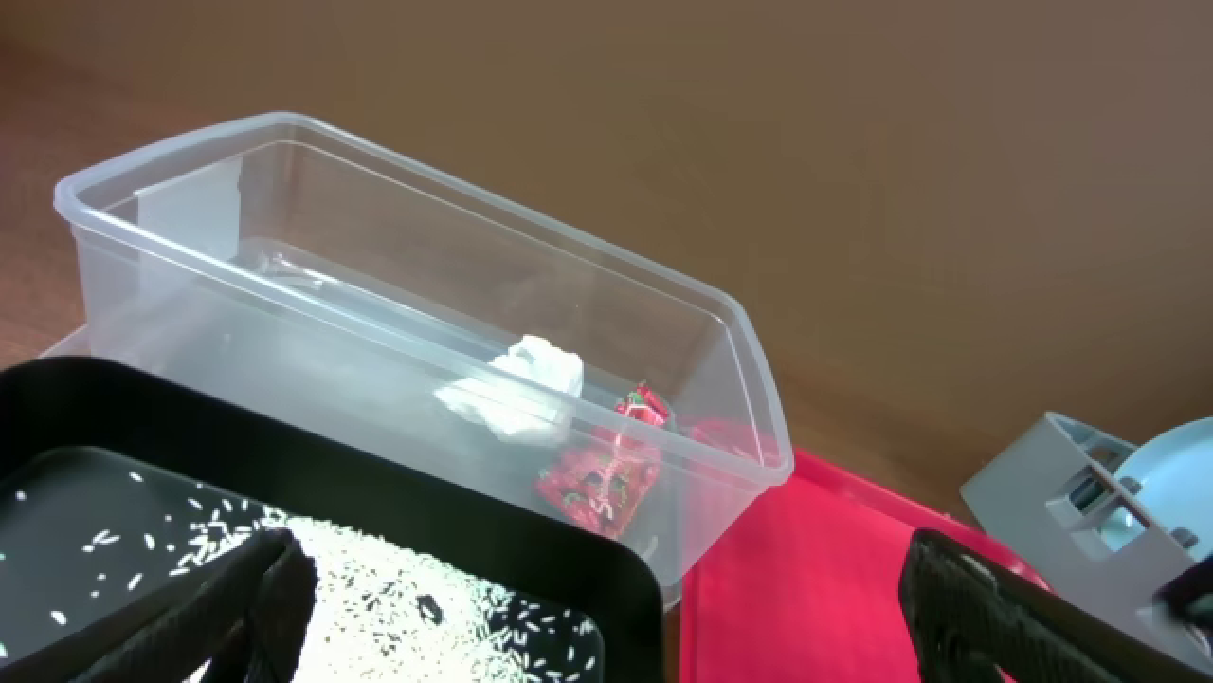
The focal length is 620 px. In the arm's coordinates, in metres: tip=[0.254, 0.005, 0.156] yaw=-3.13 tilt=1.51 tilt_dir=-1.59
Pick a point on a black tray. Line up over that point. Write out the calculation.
Black tray: pixel (99, 424)
Spot straight below the gripper: below the image
Error right in the image ≈ -0.161 m
Error up in the image ≈ 0.138 m
Image right, in the arm's axes = (cos(yaw), sin(yaw)) = (cos(-3.13), sin(-3.13)) = (-1.000, -0.012)
Image up, in the arm's axes = (-sin(yaw), cos(yaw)) = (0.012, -1.000)
Move = error right · image right + error up · image up = -0.161 · (-1.000, -0.012) + 0.138 · (0.012, -1.000) = (0.163, -0.136) m
Goal = tip + move = (0.254, 0.005) + (0.163, -0.136) = (0.417, -0.131) m
Length of the move = √(0.163² + (-0.136)²) = 0.212 m
Lined up before moving (within 0.02 m)? 0.212 ≥ 0.02, so no
